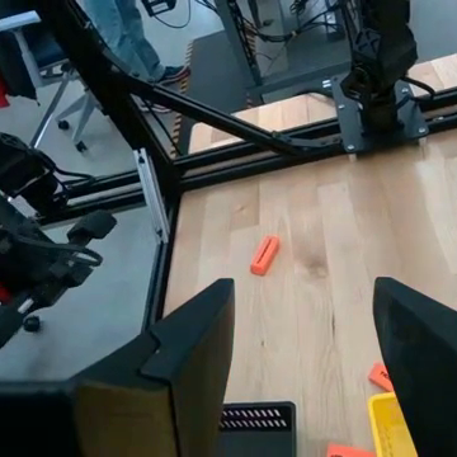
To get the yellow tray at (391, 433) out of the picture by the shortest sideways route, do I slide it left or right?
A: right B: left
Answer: A
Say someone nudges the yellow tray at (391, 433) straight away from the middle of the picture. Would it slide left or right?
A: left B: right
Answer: B
